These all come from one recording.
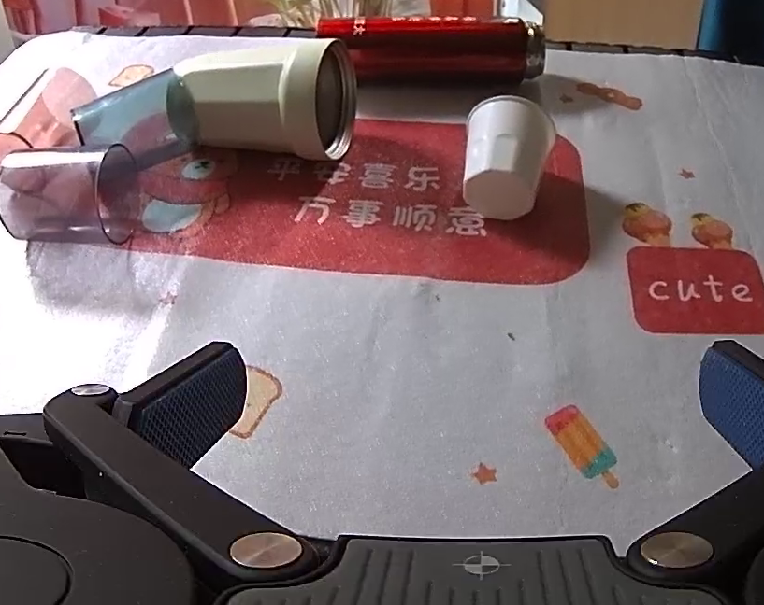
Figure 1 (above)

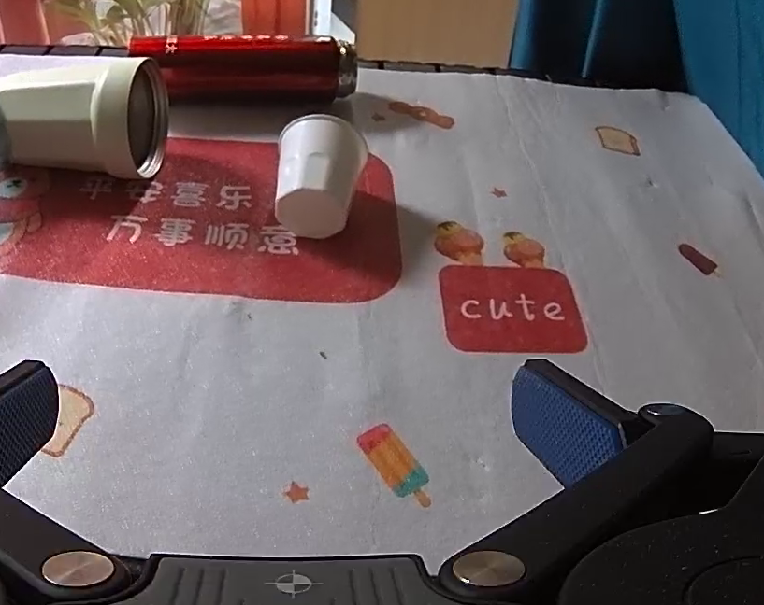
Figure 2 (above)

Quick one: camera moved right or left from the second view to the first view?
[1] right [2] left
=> [2]
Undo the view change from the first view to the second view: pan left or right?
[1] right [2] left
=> [2]
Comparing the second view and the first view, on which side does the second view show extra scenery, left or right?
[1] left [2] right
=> [2]
